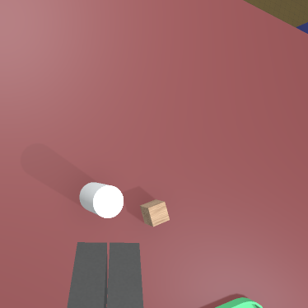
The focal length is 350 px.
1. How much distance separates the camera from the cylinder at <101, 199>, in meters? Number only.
0.407
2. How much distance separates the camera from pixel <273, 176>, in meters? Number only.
0.613
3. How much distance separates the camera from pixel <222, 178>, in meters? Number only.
0.564
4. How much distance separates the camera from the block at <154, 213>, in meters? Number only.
0.478
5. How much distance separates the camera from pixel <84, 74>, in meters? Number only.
0.461
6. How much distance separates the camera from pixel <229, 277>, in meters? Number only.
0.568
